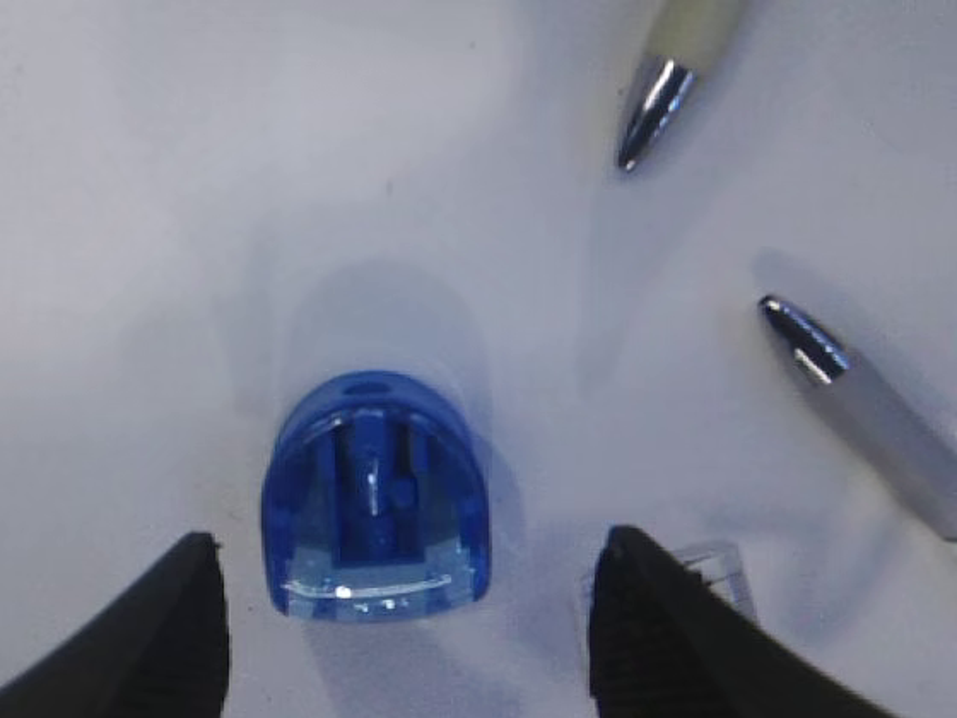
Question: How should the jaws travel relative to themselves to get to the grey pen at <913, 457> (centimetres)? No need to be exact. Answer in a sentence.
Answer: I'd say 9 centimetres to the right, 0 centimetres up and 2 centimetres forward.

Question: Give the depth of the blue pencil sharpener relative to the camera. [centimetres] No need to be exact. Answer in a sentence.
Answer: The camera is 13 centimetres from the blue pencil sharpener.

